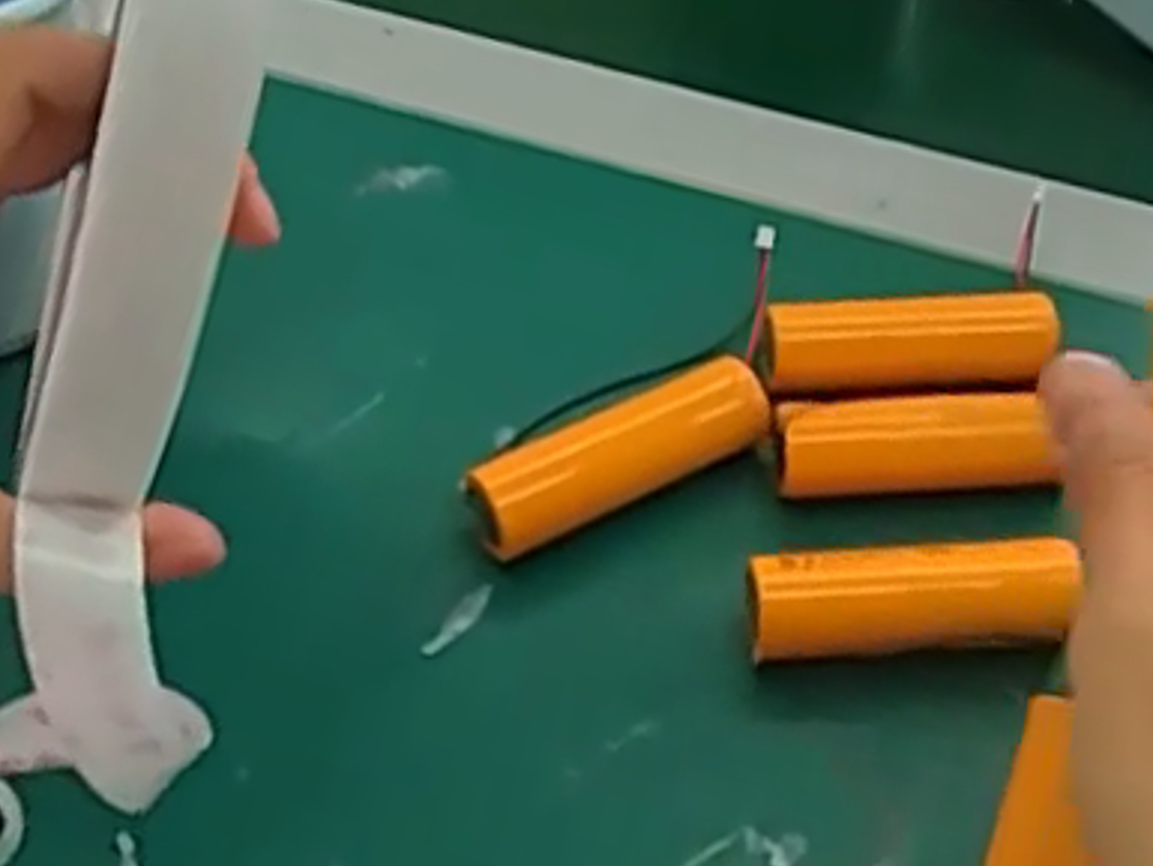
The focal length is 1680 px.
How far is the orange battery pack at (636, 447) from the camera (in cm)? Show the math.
Endpoints: (481, 520), (762, 384)
Real size: about 7.3 cm
Size in the image = sqrt((762 - 481)^2 + (520 - 384)^2) = 312 px
Depth = focal length * real size / size in the image = 1680 * 7.3 / 312 = 39.3 cm
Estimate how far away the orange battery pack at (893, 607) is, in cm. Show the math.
Endpoints: (749, 609), (1078, 587)
Real size: about 7.2 cm
Size in the image = sqrt((1078 - 749)^2 + (609 - 587)^2) = 330 px
Depth = focal length * real size / size in the image = 1680 * 7.2 / 330 = 36.7 cm
